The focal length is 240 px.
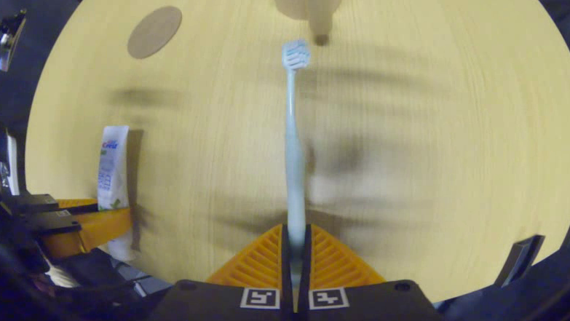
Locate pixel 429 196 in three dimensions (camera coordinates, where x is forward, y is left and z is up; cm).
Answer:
(16.9, -12.1, -3.9)

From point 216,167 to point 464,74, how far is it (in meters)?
0.256

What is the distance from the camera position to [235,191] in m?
0.193

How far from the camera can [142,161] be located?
0.208 meters

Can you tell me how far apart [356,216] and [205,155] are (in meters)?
0.139

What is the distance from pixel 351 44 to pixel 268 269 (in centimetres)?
20.8

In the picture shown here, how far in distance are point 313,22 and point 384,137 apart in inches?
4.84

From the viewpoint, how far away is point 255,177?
0.191m

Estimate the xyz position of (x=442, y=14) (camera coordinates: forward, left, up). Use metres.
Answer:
(0.166, -0.178, 0.176)

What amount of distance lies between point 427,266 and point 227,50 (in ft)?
0.995

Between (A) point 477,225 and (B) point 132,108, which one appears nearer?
(A) point 477,225

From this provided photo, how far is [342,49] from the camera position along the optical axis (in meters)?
0.183

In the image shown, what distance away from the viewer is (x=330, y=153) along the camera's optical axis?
18.2 centimetres

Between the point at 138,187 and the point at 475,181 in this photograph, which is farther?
the point at 138,187

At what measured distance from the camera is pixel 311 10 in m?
0.140

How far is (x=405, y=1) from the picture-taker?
6.86 inches

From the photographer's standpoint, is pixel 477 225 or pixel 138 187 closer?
pixel 477 225

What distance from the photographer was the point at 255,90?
193mm

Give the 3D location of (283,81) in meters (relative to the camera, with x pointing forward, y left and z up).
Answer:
(0.189, 0.002, 0.077)

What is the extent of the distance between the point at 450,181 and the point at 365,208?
0.268 feet

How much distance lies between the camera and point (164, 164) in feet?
0.667
